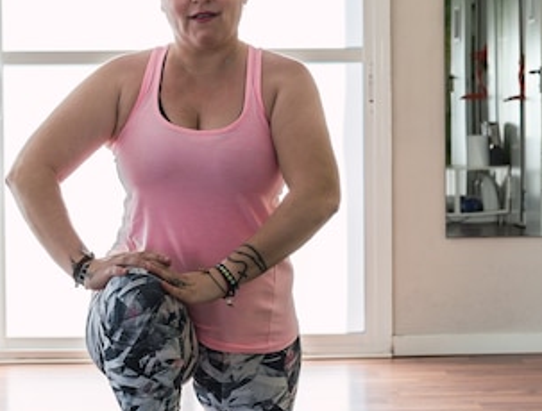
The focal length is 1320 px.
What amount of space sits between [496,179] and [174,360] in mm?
2418

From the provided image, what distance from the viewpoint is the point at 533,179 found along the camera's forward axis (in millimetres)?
4449

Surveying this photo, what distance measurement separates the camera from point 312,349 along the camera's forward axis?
4524 millimetres

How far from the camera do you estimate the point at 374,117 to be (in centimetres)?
448

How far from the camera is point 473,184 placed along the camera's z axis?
446 centimetres

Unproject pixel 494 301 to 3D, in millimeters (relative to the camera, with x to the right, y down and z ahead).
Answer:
(765, 327, 4525)

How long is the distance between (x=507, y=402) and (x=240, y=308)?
1590mm

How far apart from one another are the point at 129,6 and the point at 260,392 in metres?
2.30

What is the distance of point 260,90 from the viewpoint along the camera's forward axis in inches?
94.7

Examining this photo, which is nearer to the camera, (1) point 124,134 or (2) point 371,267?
(1) point 124,134

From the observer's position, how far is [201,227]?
236cm

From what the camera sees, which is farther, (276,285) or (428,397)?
(428,397)

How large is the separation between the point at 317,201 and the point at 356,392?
5.68ft

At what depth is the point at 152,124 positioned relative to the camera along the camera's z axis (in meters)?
2.37

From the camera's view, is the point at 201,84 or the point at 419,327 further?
the point at 419,327

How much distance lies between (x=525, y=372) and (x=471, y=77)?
3.25 ft

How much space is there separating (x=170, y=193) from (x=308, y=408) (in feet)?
5.02

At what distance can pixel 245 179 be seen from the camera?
2371 millimetres

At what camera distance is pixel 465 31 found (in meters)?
4.41

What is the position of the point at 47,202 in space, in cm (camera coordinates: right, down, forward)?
(-40, 0, 236)

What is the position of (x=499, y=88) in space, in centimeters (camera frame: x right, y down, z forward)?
(76, -39, 439)
